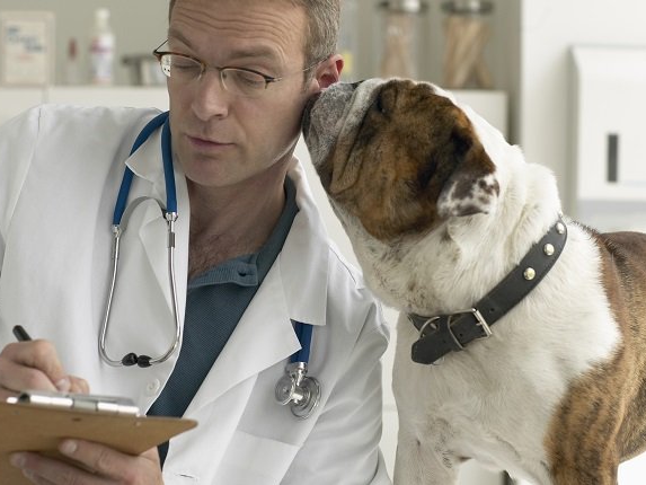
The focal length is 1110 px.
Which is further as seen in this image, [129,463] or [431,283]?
[431,283]

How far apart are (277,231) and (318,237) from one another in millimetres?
64

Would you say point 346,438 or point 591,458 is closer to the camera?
point 591,458

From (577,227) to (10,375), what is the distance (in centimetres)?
77

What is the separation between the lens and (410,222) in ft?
4.55

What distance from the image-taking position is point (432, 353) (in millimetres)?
1368

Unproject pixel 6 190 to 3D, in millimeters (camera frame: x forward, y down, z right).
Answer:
(1449, -69, -417)

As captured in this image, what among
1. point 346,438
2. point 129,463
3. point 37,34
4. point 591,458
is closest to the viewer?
point 129,463

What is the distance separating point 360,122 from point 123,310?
1.30 ft

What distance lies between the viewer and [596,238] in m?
1.49

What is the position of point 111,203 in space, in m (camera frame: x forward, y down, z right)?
(1.51, -0.05, -0.29)

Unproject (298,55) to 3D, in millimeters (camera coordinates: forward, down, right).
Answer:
(1474, -248, -33)

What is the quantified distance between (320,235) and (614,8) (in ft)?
5.06

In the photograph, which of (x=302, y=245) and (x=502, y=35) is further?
(x=502, y=35)

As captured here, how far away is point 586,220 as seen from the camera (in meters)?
2.79

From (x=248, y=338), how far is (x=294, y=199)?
26 cm

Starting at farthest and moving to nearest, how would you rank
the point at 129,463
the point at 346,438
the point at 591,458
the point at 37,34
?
the point at 37,34
the point at 346,438
the point at 591,458
the point at 129,463

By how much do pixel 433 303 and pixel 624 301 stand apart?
9.6 inches

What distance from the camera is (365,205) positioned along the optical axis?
142 centimetres

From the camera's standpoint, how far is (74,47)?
2958mm

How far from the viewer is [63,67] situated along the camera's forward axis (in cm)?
308

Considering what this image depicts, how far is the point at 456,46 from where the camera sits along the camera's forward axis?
2945 millimetres

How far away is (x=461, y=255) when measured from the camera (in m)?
1.35
